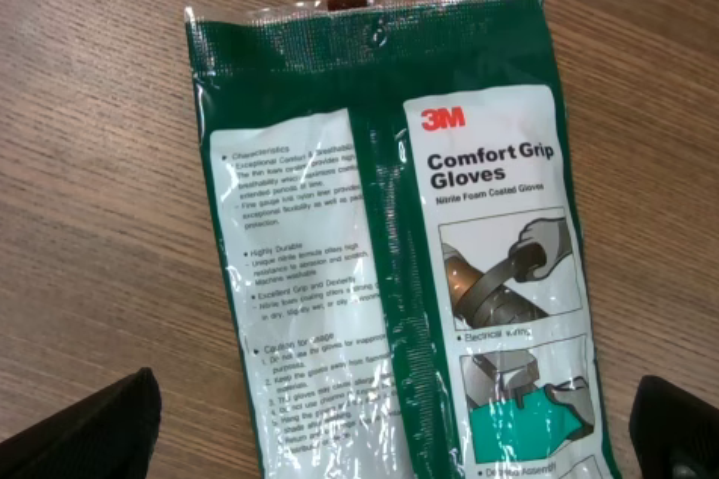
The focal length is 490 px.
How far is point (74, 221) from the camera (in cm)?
18.2
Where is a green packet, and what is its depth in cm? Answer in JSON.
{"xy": [381, 105], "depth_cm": 18.0}
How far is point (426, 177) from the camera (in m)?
0.18
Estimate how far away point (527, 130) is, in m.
0.18
